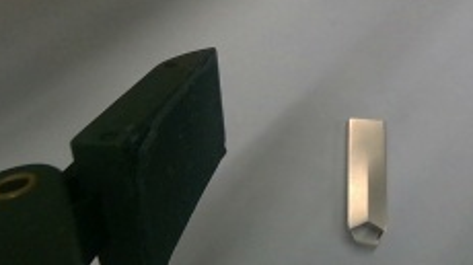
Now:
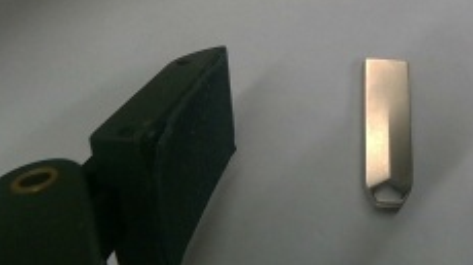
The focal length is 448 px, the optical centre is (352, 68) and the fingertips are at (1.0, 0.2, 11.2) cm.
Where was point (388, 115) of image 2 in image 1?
[367, 166]
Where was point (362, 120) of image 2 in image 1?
[346, 170]
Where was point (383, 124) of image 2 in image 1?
[363, 174]
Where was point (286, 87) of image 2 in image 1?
[278, 142]
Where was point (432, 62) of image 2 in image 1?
[406, 122]
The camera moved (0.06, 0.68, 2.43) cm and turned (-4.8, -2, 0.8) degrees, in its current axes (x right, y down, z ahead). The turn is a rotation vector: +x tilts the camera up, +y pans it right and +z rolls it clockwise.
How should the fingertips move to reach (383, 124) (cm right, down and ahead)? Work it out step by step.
Match in image 1: (363, 174)
Lens distortion: small, but there's too little parallax to triangulate reliably
Depth by eye ~ 11.8 cm
Right of the camera = (x - centre x) * depth / focal length = (383 - 352) * 11.8 / 448 = 0.8 cm
Down from the camera = (y - centre y) * depth / focal length = (124 - 68) * 11.8 / 448 = 1.5 cm
From the fingertips = (right, down, depth) - fingertips = (0.8, 1.5, 11.8) - (1.0, 0.2, 11.2) = (-0.2, 1.3, 0.6) cm
If I closed now, would that point be between the fingertips? maybe
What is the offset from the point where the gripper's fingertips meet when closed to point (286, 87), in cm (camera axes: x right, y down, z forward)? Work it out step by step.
Match in image 1: (278, 142)
Lens distortion: small
With the camera's turn undone = (278, 142) rotated by (4.8, 2, -0.8) degrees = (295, 105)
Parallax in y = 105 - 87 = 18 px
Pixels from centre = 105 - 68 = 37 px
Depth = (focal length * move down - pixels from centre * move ahead) / parallax = (448 * 0.68 - 37 * 2.43) / 18 = (304.64 - 89.91) / 18 = 214.73 / 18 = 11.9 cm
Right of the camera = (x - centre x) * depth / focal length = (286 - 352) * 11.9 / 448 = -1.8 cm
Down from the camera = (y - centre y) * depth / focal length = (87 - 68) * 11.9 / 448 = 0.5 cm
From the fingertips = (right, down, depth) - fingertips = (-1.8, 0.5, 11.9) - (1.0, 0.2, 11.2) = (-2.8, 0.3, 0.7) cm
If I closed now, would that point be between the fingertips? maybe
